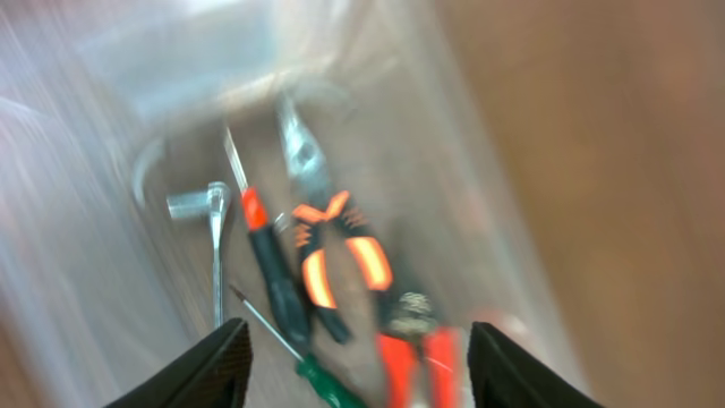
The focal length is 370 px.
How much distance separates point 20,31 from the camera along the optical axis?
20.9 cm

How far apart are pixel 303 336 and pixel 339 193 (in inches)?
3.69

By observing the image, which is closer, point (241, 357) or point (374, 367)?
point (241, 357)

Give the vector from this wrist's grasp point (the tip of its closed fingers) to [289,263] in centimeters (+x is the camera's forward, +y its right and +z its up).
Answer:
(14.0, -4.4, -0.4)

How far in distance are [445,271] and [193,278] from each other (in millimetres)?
166

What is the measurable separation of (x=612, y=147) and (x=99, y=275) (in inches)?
14.50

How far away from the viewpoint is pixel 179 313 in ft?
0.733

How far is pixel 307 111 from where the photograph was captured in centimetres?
24.0

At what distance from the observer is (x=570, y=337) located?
0.903ft

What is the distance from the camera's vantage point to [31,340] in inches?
8.21

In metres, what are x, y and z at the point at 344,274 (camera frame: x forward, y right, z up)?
(0.243, -0.009, -0.048)

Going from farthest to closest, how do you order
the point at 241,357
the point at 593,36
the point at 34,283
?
the point at 593,36
the point at 34,283
the point at 241,357

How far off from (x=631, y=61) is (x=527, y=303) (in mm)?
208

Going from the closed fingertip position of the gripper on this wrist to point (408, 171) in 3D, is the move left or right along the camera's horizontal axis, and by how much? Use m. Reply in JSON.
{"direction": "right", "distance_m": 0.034}

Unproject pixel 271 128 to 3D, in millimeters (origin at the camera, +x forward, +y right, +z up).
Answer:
(235, -56, 47)

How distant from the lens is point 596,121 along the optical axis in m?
0.282

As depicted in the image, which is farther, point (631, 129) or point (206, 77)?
point (631, 129)

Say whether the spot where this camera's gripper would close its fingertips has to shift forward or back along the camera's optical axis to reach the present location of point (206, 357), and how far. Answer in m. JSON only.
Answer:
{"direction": "back", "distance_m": 0.025}

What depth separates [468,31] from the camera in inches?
10.32

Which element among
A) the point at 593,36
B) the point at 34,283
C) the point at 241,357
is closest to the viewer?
the point at 241,357

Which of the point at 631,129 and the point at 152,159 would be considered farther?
the point at 631,129

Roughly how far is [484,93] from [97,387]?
1.023 ft

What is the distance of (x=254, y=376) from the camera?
0.758 feet

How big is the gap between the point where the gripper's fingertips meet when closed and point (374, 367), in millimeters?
169

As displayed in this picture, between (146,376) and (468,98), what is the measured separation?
27.7 centimetres

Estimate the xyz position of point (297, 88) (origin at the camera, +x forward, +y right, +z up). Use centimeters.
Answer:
(23.8, -4.0, 7.4)

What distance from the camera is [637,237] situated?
11.32 inches
